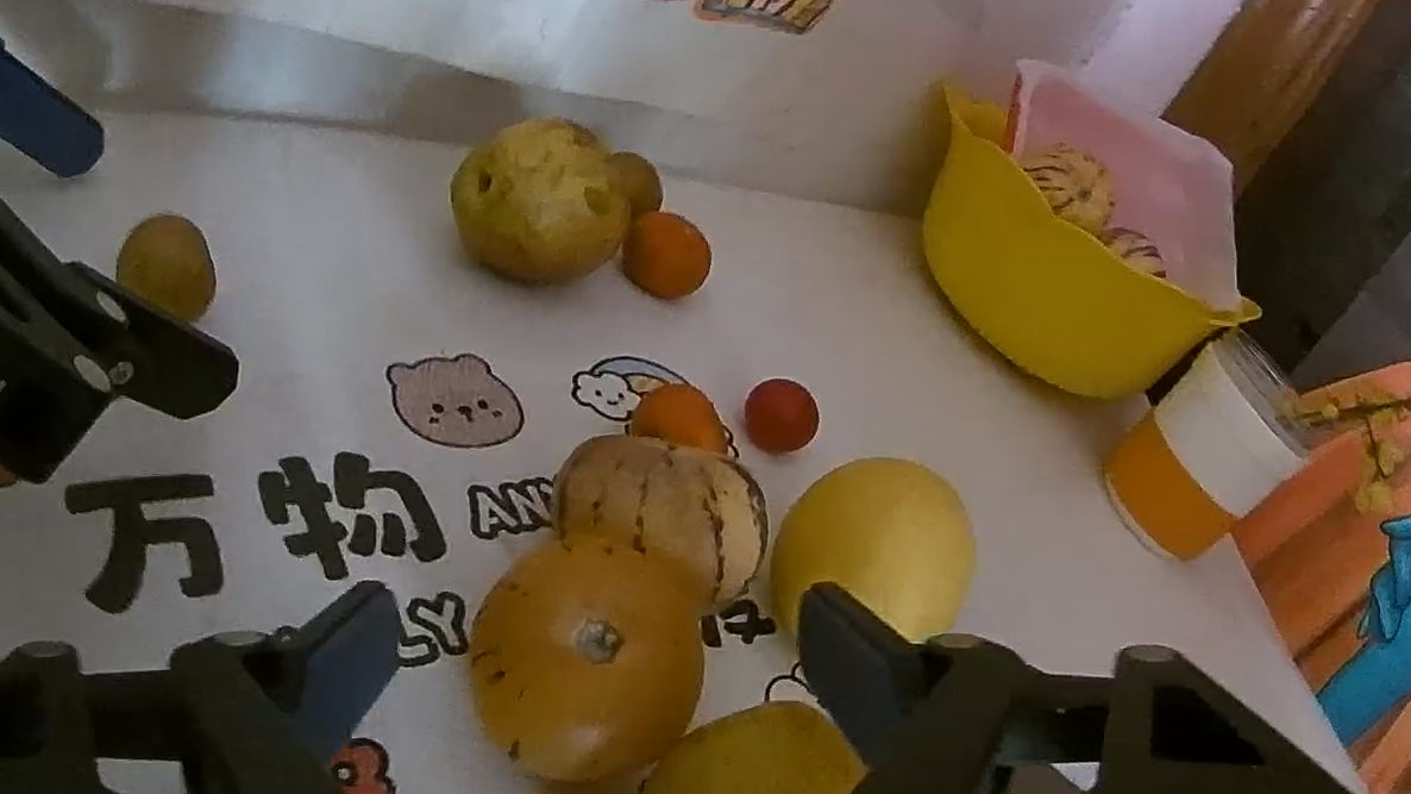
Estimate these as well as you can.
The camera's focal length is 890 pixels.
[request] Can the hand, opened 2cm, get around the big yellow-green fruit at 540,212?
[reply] no
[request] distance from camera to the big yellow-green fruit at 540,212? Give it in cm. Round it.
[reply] 26cm
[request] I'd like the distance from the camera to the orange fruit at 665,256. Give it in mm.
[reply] 319mm
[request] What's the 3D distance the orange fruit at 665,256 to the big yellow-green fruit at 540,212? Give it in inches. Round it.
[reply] 3in
